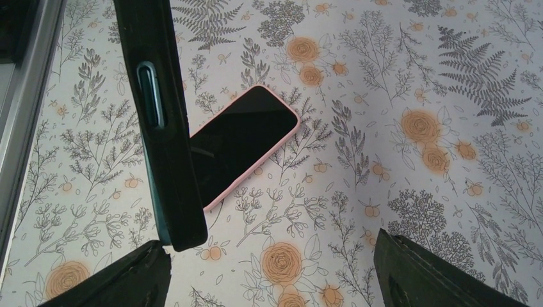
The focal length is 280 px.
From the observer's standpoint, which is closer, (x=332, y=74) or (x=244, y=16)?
(x=332, y=74)

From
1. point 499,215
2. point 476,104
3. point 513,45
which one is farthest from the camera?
point 513,45

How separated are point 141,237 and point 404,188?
277 millimetres

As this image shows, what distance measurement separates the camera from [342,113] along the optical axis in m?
0.323

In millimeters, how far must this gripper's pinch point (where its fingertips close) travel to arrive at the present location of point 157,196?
45

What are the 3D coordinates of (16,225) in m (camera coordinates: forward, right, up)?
(0.275, -0.258, -0.070)

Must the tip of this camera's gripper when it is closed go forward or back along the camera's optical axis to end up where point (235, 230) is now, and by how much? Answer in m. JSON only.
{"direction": "forward", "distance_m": 0.181}

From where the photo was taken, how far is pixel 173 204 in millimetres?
84

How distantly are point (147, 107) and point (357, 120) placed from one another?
0.279 m

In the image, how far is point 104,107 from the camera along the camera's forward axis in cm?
32.3

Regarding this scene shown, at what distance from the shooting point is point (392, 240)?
0.292ft

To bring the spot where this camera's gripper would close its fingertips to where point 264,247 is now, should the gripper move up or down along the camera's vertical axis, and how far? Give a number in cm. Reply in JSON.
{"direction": "down", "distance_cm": 5.7}

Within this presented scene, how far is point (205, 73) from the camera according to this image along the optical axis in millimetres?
340

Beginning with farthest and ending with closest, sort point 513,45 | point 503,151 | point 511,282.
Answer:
point 513,45 → point 503,151 → point 511,282

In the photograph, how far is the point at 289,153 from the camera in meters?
0.305

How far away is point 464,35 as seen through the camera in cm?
36.7

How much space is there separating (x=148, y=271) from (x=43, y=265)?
267mm

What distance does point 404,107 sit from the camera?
32.8 centimetres

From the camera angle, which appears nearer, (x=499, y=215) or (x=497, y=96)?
(x=499, y=215)

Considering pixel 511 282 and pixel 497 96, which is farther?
pixel 497 96

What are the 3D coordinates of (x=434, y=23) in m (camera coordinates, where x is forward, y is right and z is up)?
(0.373, 0.222, 0.181)

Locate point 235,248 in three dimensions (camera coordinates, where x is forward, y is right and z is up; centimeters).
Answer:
(27.0, -3.6, -9.1)

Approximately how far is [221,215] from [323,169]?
0.118m

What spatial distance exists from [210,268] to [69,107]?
0.252m

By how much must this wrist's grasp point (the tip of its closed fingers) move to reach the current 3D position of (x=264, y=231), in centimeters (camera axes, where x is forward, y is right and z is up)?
(18.1, -1.0, -4.2)

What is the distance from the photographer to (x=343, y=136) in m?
0.313

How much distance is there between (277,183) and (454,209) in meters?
0.188
